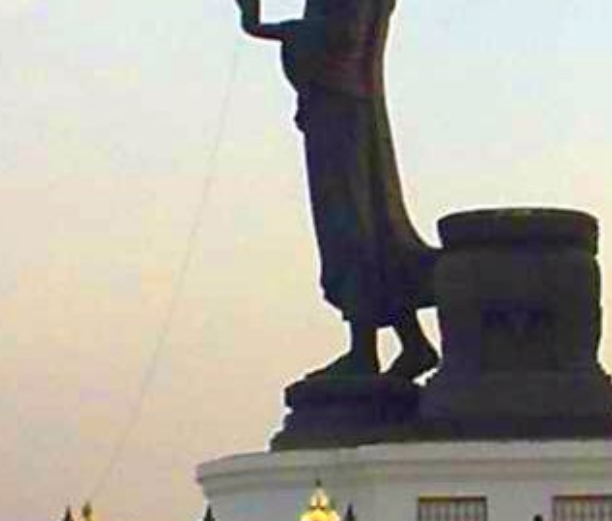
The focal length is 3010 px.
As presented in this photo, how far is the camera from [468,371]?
54493 mm

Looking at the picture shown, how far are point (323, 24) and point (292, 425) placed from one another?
7646 mm

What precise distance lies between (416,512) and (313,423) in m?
4.15

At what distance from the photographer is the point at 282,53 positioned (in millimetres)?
57458

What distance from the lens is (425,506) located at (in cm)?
5215

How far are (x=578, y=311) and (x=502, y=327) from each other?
142 centimetres

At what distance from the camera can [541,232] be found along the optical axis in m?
55.0

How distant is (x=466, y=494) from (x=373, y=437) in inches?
125

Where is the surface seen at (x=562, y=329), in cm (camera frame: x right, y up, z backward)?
(467, -125, -5468)

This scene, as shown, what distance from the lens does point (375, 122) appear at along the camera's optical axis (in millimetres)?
57521

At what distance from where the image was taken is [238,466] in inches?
2146

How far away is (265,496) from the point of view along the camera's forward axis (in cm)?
5428

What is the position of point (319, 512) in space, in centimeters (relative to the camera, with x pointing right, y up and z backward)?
(21, -390, -4668)

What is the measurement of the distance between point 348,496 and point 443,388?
3123 millimetres

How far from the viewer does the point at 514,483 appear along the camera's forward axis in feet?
171

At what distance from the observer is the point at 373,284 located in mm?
56896

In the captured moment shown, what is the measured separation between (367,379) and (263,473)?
3056mm

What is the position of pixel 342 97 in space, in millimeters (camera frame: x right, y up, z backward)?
(695, 3092, -57105)
